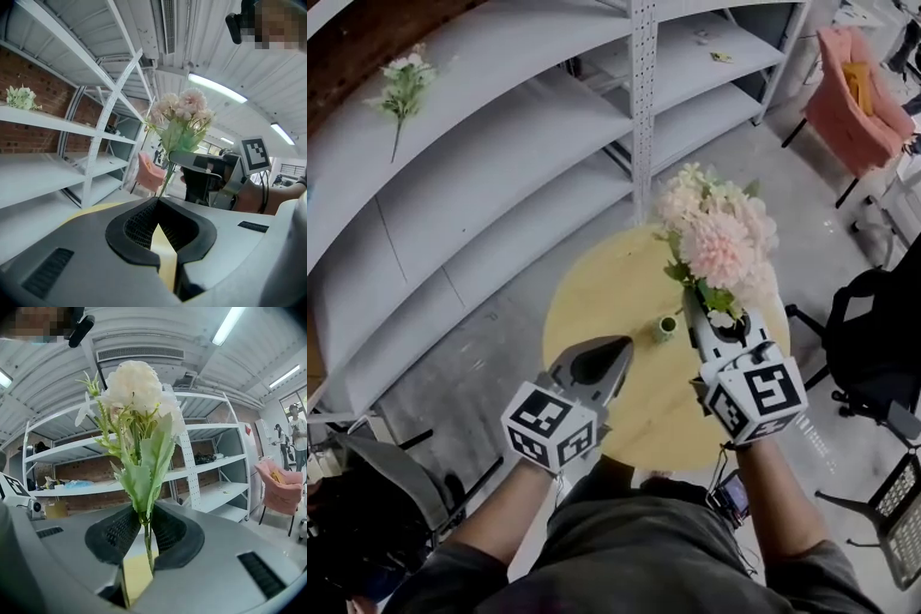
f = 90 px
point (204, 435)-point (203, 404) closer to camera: point (203, 404)
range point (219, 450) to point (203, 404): 2.9 ft
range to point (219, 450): 4.8 ft
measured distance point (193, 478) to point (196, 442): 3.3 ft
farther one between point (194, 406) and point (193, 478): point (194, 406)
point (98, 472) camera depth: 4.1 ft
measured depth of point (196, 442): 5.1 ft
